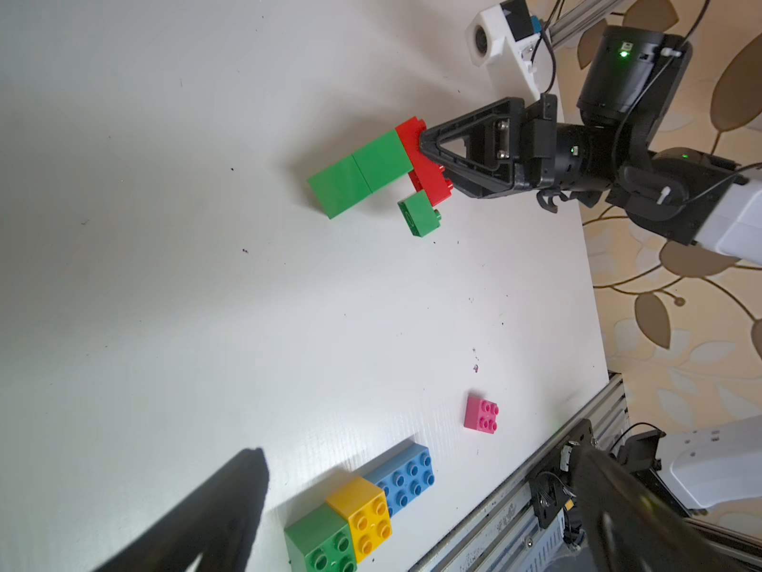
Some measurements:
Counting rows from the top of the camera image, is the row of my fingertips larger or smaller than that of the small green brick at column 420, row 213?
Larger.
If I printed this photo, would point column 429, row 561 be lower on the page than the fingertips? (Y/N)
Y.
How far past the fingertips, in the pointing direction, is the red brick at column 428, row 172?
21.8 centimetres.
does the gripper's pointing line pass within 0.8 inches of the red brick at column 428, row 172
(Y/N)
N.
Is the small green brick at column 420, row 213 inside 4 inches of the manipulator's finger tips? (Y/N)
N.
